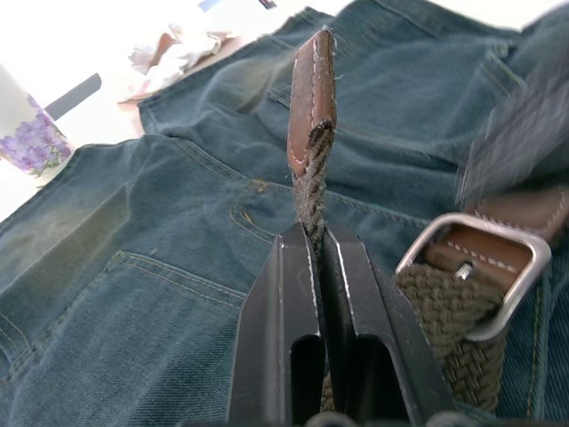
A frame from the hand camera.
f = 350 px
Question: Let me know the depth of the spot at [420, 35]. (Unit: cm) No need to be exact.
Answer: 30 cm

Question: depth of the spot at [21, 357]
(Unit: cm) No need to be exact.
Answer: 21 cm

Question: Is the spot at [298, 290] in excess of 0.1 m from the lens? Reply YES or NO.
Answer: NO

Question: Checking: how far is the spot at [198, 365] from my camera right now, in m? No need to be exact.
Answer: 0.16 m

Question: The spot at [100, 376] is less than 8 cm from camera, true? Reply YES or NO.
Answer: NO

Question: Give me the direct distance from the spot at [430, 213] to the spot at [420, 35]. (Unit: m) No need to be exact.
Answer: 0.21 m

